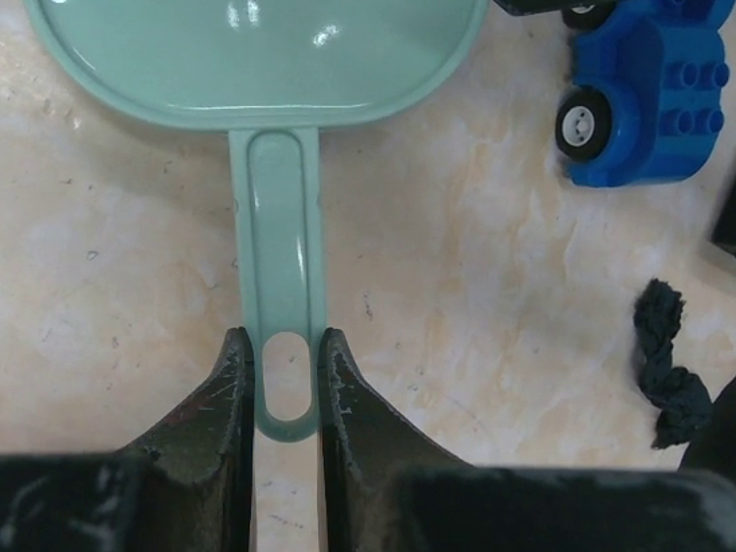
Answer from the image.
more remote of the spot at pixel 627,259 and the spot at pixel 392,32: spot at pixel 627,259
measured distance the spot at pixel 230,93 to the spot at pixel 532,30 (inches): 5.6
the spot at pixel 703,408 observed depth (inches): 11.9
